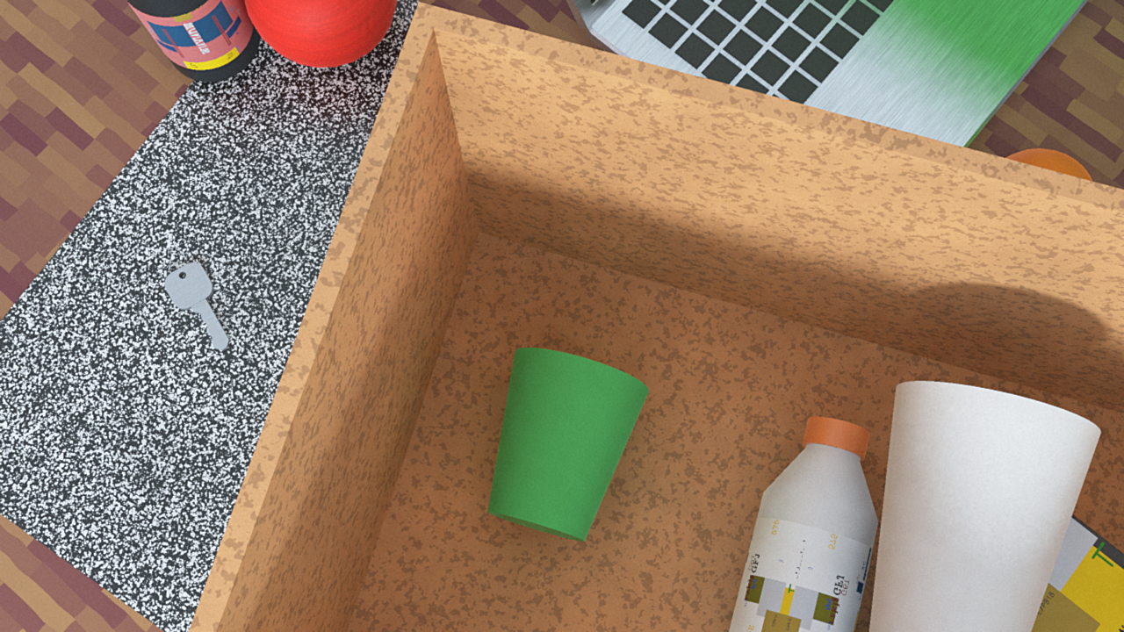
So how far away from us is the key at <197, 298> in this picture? 580 mm
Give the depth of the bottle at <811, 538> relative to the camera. 496 mm
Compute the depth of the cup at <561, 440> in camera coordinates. 498 mm
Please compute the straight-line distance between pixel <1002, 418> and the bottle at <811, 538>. 114 mm
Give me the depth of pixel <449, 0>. 629 mm
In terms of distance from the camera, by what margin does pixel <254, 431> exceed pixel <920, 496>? 137 mm
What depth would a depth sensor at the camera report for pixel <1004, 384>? 569 mm
